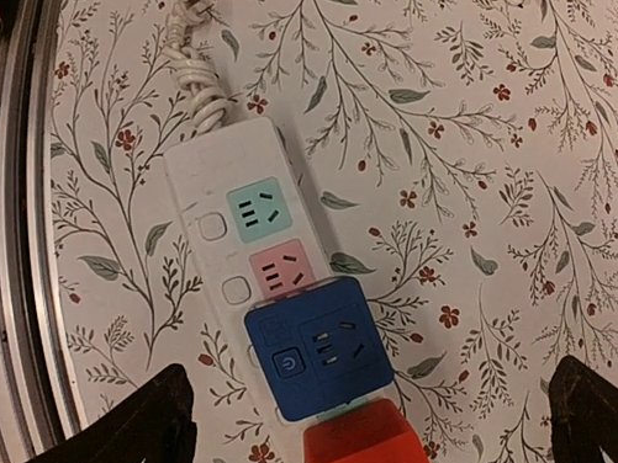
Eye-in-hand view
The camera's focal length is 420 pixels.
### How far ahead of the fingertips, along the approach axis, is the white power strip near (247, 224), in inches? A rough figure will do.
To be level with the white power strip near (247, 224), the gripper must still advance 6 in.

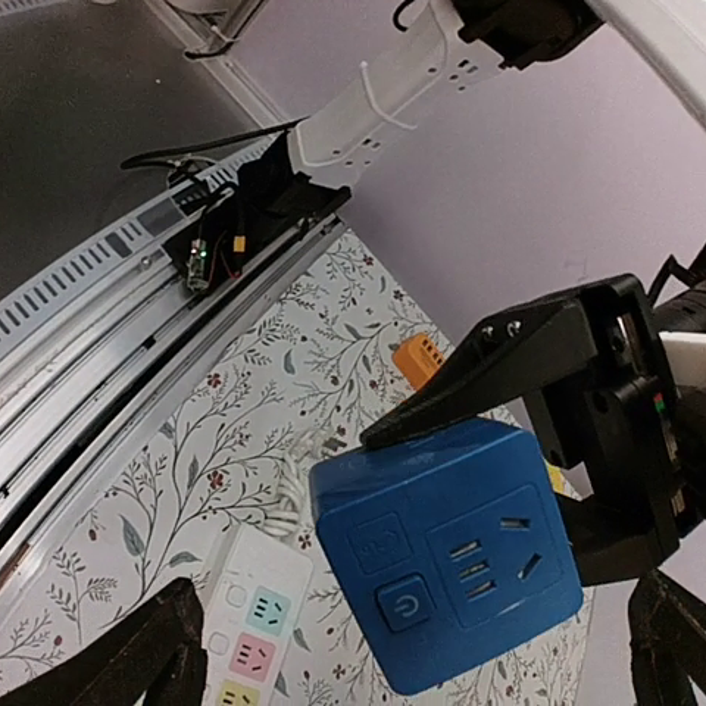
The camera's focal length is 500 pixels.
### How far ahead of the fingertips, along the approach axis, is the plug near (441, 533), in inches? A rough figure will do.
To be level with the plug near (441, 533), the gripper must still advance 1 in.

